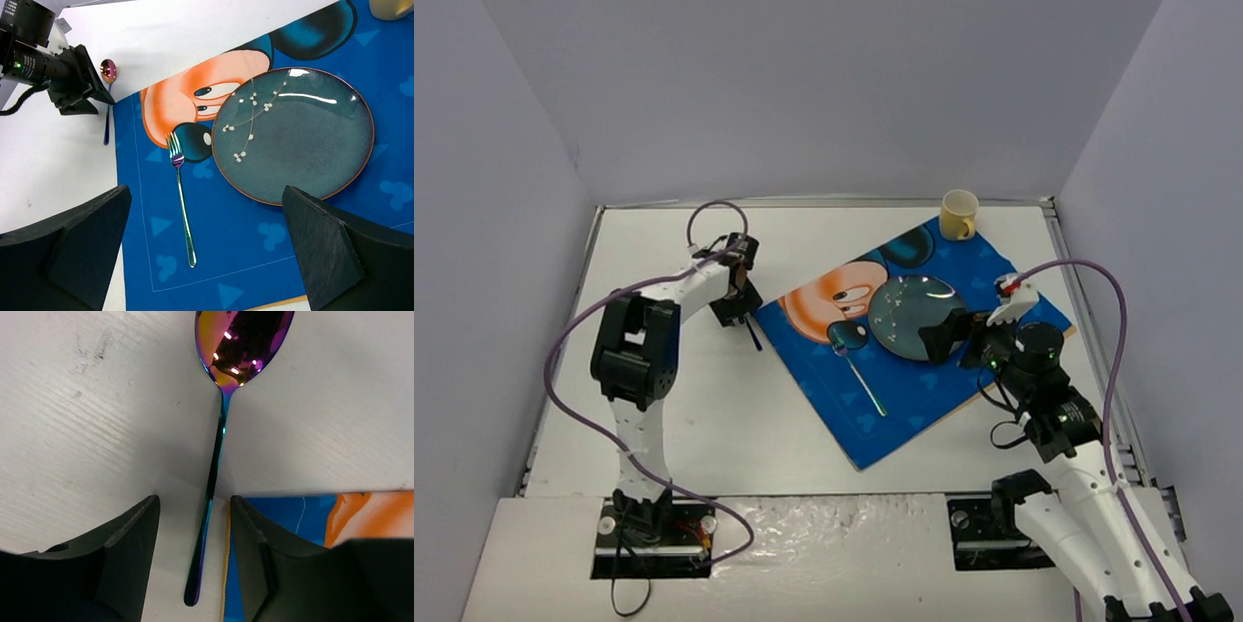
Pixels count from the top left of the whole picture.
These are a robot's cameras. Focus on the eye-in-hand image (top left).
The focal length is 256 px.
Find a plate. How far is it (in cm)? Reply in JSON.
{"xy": [297, 136], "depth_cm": 36.0}
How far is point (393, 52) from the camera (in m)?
0.365
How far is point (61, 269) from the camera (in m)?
0.080
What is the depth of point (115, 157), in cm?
47.2
